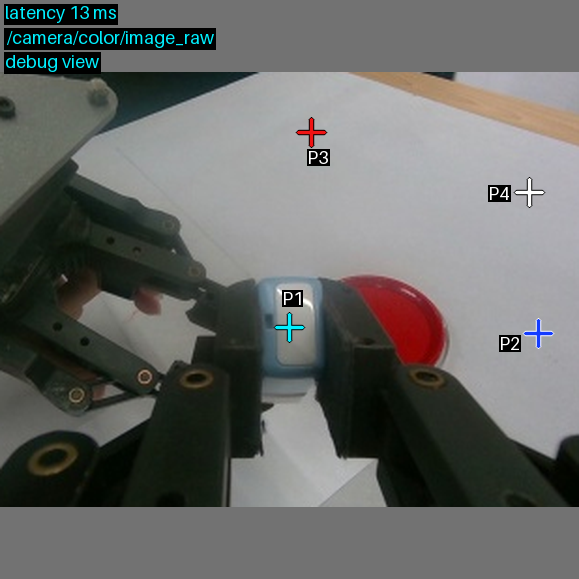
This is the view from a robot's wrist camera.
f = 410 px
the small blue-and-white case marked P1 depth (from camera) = 9 centimeters
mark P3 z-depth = 41 centimeters
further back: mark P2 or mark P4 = Mark P4
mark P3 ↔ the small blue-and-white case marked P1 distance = 36 centimeters
